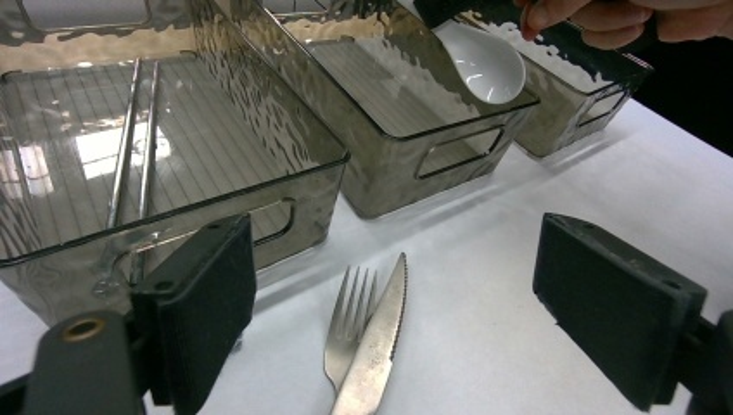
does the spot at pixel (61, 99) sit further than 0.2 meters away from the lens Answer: yes
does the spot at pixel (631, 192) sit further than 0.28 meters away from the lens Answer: yes
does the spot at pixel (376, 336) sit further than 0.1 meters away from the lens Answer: yes
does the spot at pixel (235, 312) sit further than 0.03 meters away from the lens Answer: yes
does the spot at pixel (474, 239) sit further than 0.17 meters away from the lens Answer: yes
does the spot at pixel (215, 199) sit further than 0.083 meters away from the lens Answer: yes
